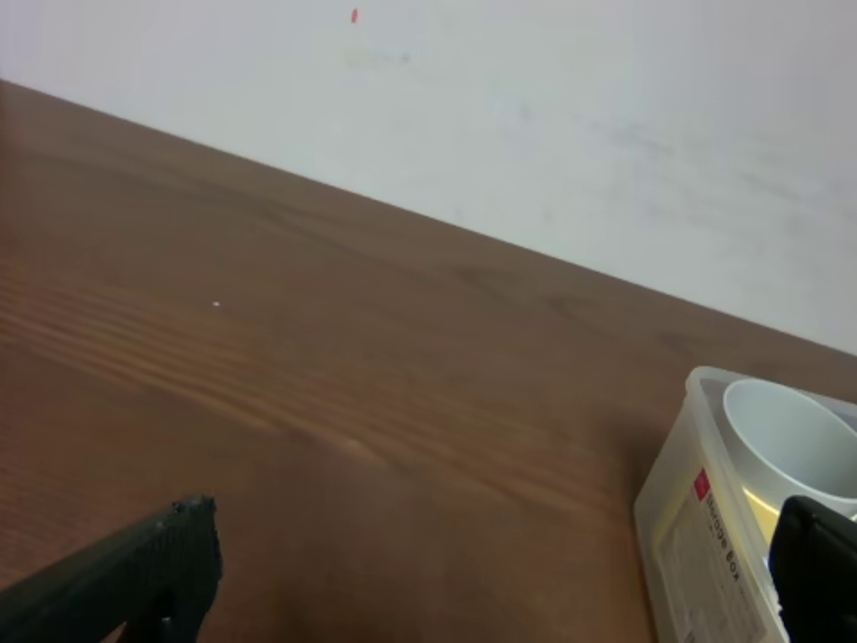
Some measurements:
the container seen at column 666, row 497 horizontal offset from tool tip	9.3 centimetres right
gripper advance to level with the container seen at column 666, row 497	16.0 centimetres
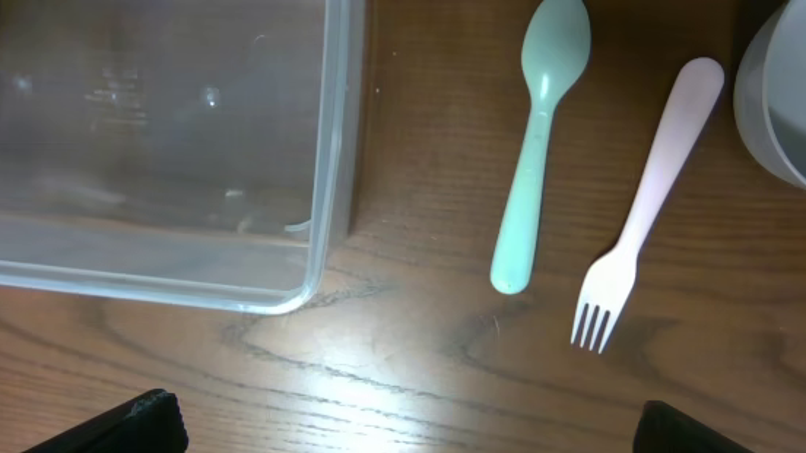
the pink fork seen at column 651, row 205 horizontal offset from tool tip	13.0 centimetres right
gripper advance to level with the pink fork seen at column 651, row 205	16.6 centimetres
